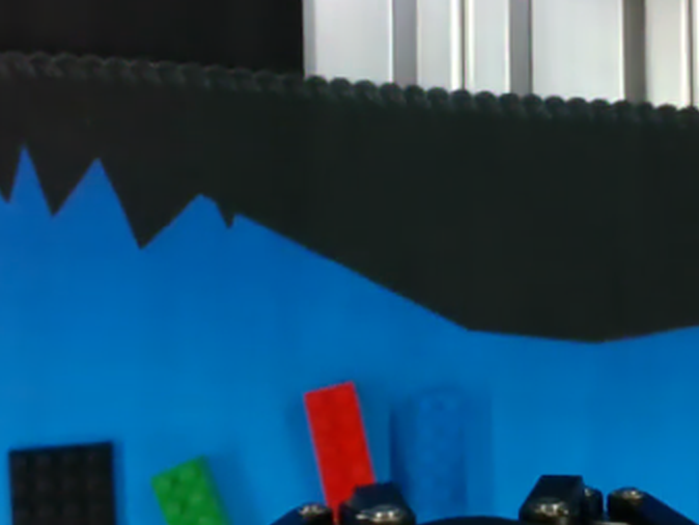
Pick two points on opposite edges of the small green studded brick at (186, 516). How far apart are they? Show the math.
Actual size ≈ 1.7 cm
Edge pixels: (168, 523), (220, 504)
Apparent size = √((220 - 168)² + (523 - 504)²) = 55 px
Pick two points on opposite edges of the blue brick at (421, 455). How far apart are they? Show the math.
Actual size ≈ 2.4 cm
Edge pixels: (393, 455), (465, 455)
Apparent size = 465 - 393 = 72 px
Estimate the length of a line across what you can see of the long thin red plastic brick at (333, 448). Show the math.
Actual size ≈ 1.6 cm
Edge pixels: (317, 452), (365, 441)
Apparent size = √((365 - 317)² + (452 - 441)²) = 49 px
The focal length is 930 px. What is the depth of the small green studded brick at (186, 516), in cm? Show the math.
Depth = focal length · actual size / apparent size = 930 · 1.7 / 55 = 28.7 cm
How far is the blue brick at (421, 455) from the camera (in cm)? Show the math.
Depth = focal length · actual size / apparent size = 930 · 2.4 / 72 = 31.0 cm
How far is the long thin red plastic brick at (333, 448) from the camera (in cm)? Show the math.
Depth = focal length · actual size / apparent size = 930 · 1.6 / 49 = 30.4 cm
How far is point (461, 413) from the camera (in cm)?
31.1
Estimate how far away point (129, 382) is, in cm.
30.7
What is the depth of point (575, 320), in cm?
31.6
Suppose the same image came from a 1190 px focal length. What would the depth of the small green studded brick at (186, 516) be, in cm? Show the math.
Depth = focal length · actual size / apparent size = 1190 · 1.7 / 55 = 36.8 cm
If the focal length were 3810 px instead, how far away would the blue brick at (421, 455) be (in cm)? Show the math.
Depth = focal length · actual size / apparent size = 3810 · 2.4 / 72 = 127.0 cm
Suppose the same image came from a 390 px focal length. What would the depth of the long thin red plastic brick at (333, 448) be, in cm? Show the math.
Depth = focal length · actual size / apparent size = 390 · 1.6 / 49 = 12.7 cm
